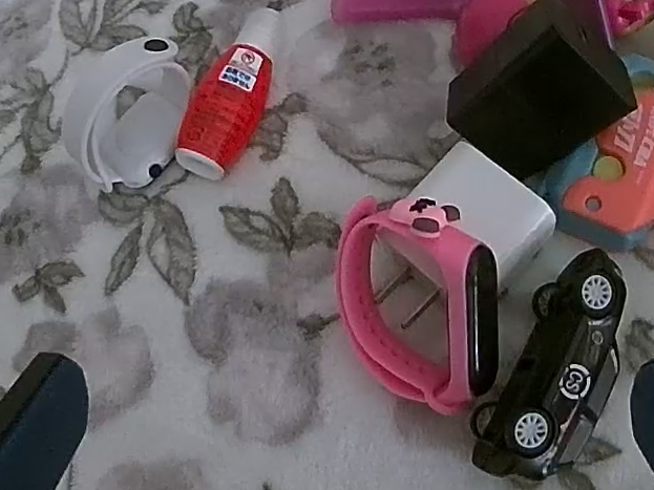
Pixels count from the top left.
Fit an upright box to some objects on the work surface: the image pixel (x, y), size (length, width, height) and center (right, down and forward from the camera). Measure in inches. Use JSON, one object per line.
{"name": "pink smartwatch", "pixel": [426, 231], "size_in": [2.3, 1.9, 1.8], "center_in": [1.0, 0.8, 7.6]}
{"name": "red glue bottle", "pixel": [226, 106], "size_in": [3.0, 1.0, 0.8], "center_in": [-1.4, -2.4, 10.0]}

